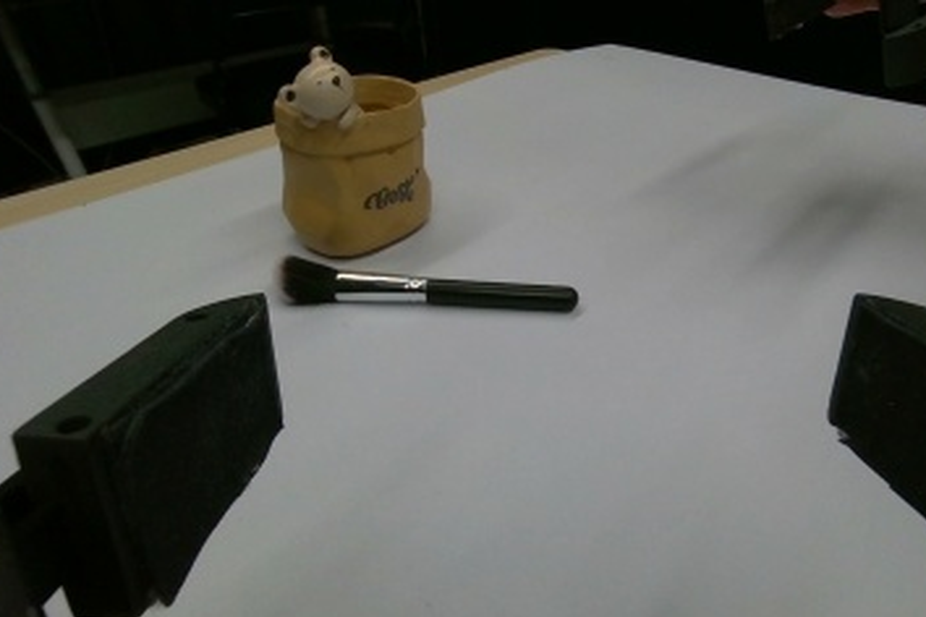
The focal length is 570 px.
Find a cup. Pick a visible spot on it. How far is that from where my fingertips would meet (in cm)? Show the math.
Where the fingertips would meet: pixel (566, 324), depth: about 11.2 cm
Cup: pixel (349, 166), depth: about 28.6 cm
Ahead = object depth - fingertip depth = 28.6 - 11.2 = 17.4 cm
Right of the fingertips: about -9.4 cm
Down from the fingertips: about -7.7 cm
Distance = sqrt(ahead^2 + right^2 + down^2) = sqrt(17.4^2 + (-9.4)^2 + (-7.7)^2) = 21.2 cm
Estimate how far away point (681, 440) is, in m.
0.220
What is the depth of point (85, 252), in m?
0.320
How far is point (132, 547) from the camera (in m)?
0.062
